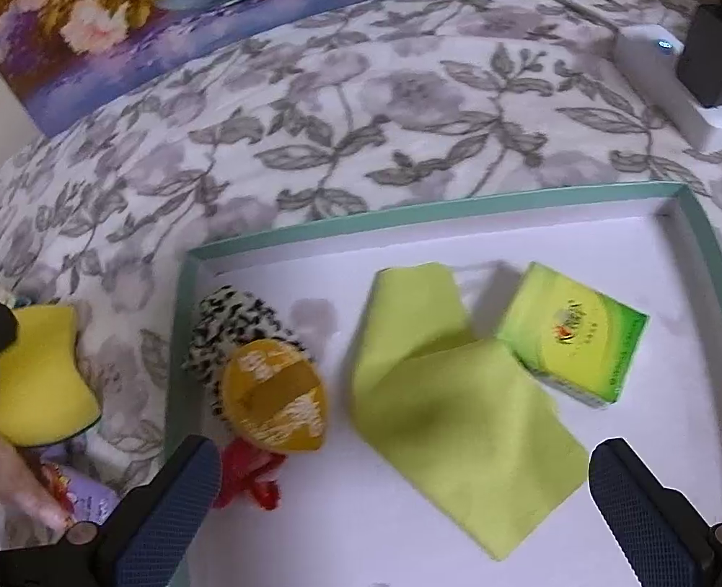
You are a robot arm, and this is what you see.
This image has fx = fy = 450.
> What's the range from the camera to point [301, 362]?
The depth is 197 millimeters.
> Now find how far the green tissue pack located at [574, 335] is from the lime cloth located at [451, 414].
Straight line: 65 millimeters.
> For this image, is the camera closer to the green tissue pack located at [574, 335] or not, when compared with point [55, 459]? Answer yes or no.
yes
